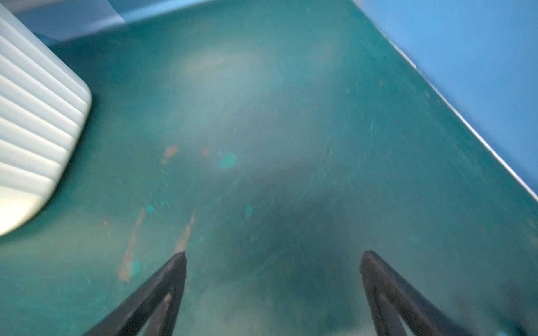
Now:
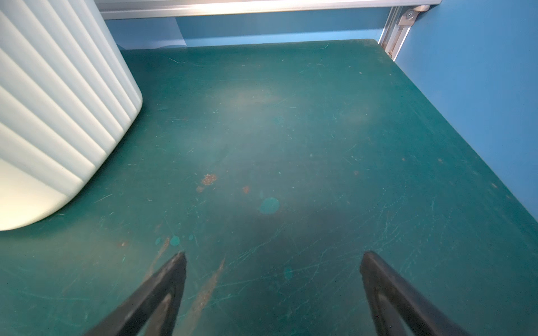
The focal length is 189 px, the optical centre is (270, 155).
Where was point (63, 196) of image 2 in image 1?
[38, 196]
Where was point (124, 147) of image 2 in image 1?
[85, 140]
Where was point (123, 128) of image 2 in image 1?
[77, 124]
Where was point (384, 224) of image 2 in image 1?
[329, 151]
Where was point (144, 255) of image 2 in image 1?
[125, 226]
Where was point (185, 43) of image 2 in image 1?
[122, 18]
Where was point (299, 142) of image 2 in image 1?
[250, 97]
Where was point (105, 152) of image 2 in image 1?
[66, 150]
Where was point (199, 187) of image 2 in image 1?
[163, 159]
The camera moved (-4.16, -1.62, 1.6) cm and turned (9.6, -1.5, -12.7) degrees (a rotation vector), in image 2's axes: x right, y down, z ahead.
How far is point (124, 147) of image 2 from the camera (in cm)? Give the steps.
Match in image 1: (85, 140)
Lens distortion: small
With the camera's turn undone = (85, 140) rotated by (-9.6, 1.5, 12.7) degrees = (101, 133)
Shift in x = 101 − 124 = -23 px
Pixels from centre = 101 − 270 = -169 px
Depth = (focal length × move right − pixels from centre × move ahead) ÷ shift = (189 × (-4.16) − (-169) × 1.6) ÷ (-23) = (-786.24 − (-270.4)) ÷ (-23) = -515.84 ÷ (-23) = 22.4 cm
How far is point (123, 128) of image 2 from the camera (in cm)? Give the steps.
Match in image 1: (77, 124)
Lens distortion: small
With the camera's turn undone = (77, 124) rotated by (-9.6, 1.5, 12.7) degrees = (100, 117)
Shift in x = 100 − 123 = -23 px
Pixels from centre = 100 − 270 = -170 px
Depth = (focal length × move right − pixels from centre × move ahead) ÷ shift = (189 × (-4.16) − (-170) × 1.6) ÷ (-23) = (-786.24 − (-272)) ÷ (-23) = -514.24 ÷ (-23) = 22.4 cm
